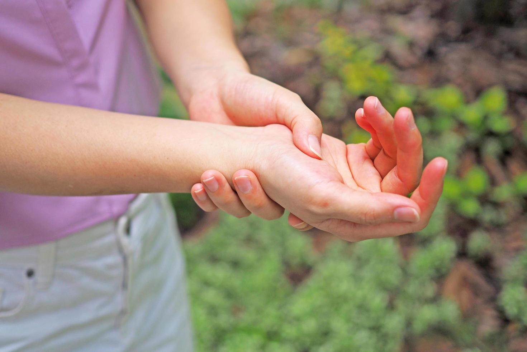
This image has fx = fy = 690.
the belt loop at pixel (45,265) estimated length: 5.3 cm
